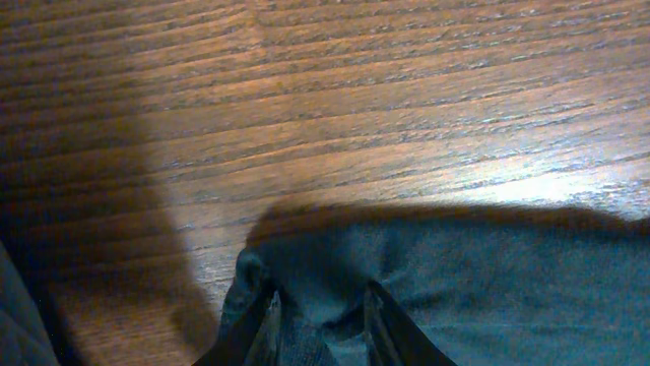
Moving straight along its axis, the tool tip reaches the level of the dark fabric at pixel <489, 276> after 0.8 cm.
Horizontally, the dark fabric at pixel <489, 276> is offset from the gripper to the right.
